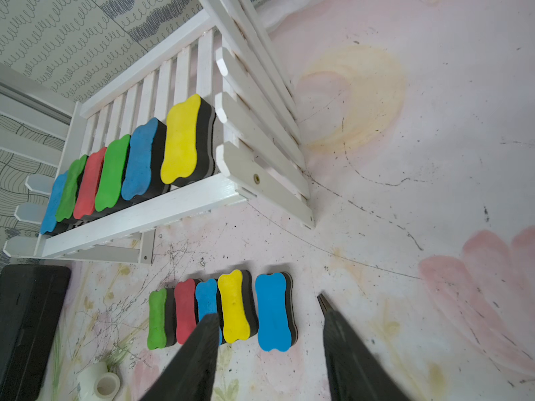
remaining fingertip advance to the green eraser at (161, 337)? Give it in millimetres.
125 mm from the fingertips.
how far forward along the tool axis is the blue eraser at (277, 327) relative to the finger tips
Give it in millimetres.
Something like 88 mm.
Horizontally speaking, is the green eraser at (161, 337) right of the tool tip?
no
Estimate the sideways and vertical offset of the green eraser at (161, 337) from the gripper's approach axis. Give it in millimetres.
You'd move 144 mm to the left and 203 mm down.
